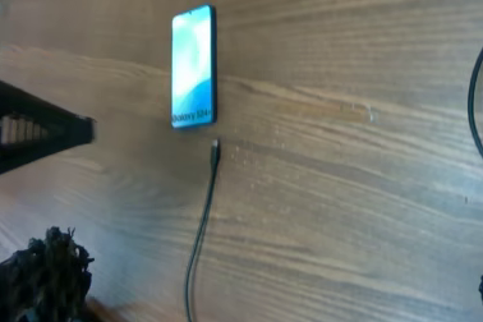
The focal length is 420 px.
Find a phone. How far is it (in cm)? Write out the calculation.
Pixel: (192, 23)
Endpoints: (194, 9), (194, 125)
Span in the image = 125 - 9 = 116 px
Real span: about 15.7 cm
Distance = focal length * real span / span in the image = 420 * 15.7 / 116 = 56.8 cm
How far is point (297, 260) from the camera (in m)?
0.43
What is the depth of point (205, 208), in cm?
50.4
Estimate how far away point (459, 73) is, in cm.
37.0
